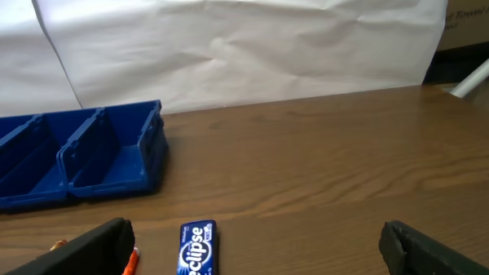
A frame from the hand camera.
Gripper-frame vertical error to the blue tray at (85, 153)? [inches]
Down: 4.7 inches
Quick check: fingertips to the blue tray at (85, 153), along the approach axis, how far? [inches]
9.4 inches
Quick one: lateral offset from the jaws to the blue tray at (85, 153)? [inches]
Left: 9.7 inches
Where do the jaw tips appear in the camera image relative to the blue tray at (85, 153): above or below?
Below
